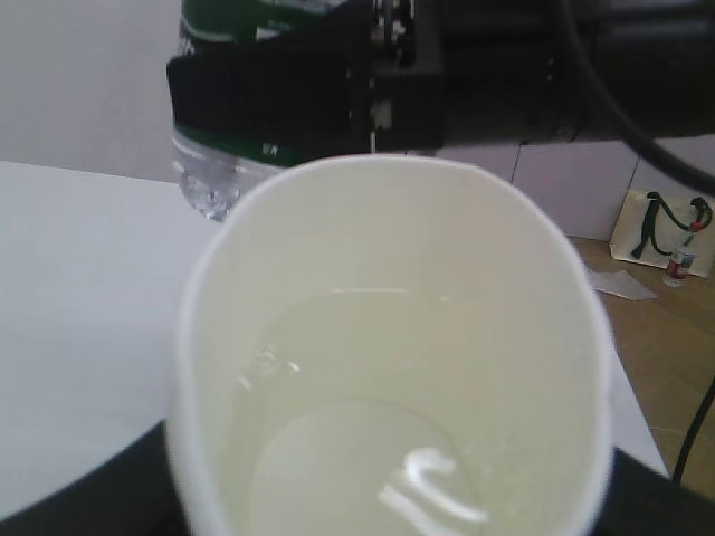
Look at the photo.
Distance of the small white bag at 665,229 from the lens (metres)? Answer in JSON. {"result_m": 2.0}
State how much farther from the camera pixel 553,164 is than pixel 697,444. Measure in metres. Answer in JSON. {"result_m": 0.7}
Depth check: which is nearer the camera, pixel 621,404 or pixel 675,433? Answer in JSON. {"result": "pixel 621,404"}
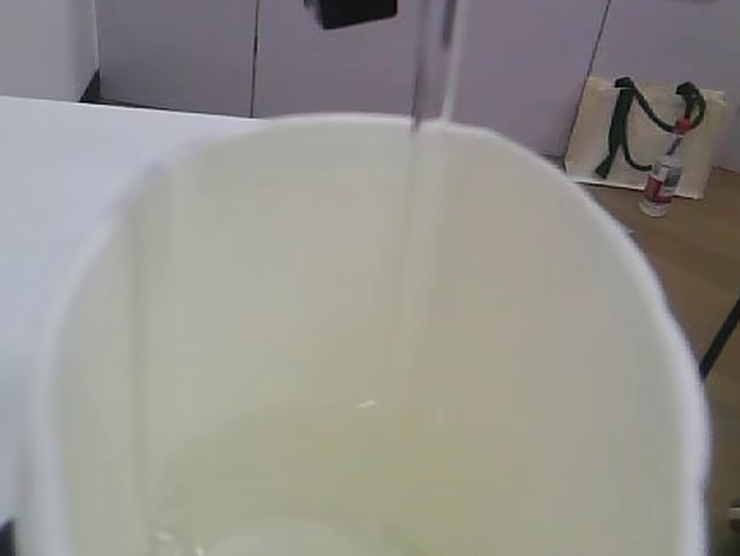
Distance of pixel 495,115 from the lens (metres)? Answer in JSON. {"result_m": 2.2}
Depth check: which is nearer the camera, pixel 48,280 or pixel 697,225? Answer in JSON. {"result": "pixel 48,280"}
